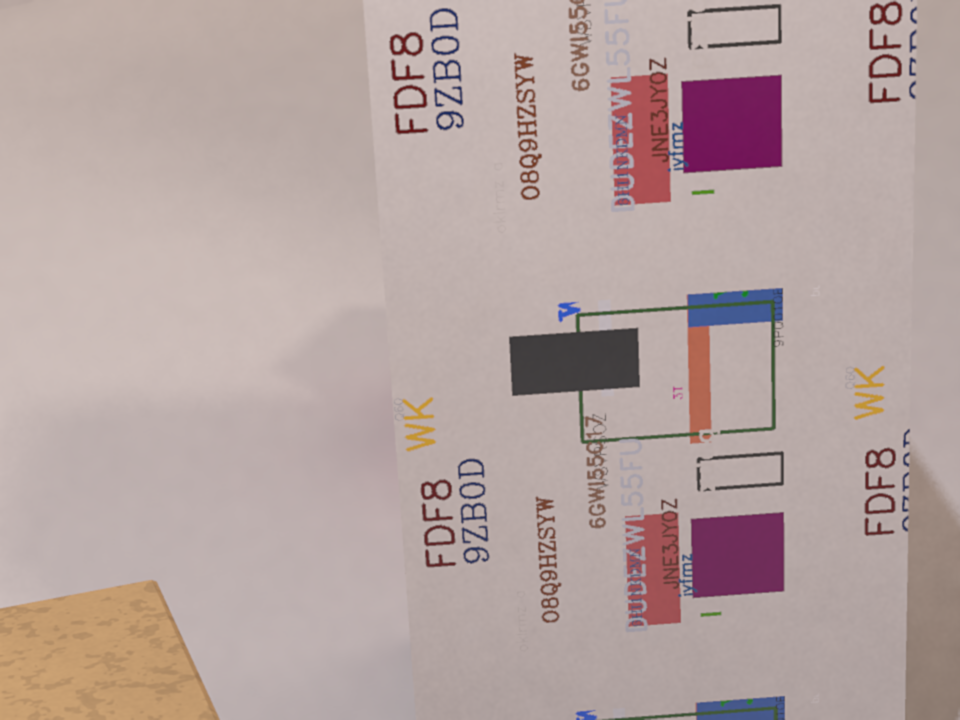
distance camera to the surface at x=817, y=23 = 230 mm
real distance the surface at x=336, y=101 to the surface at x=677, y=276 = 513 mm
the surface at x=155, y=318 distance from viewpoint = 503 mm
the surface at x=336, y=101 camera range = 740 mm
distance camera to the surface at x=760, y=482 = 249 mm
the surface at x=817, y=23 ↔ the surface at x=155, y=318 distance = 299 mm
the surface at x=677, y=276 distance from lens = 239 mm
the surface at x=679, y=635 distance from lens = 255 mm
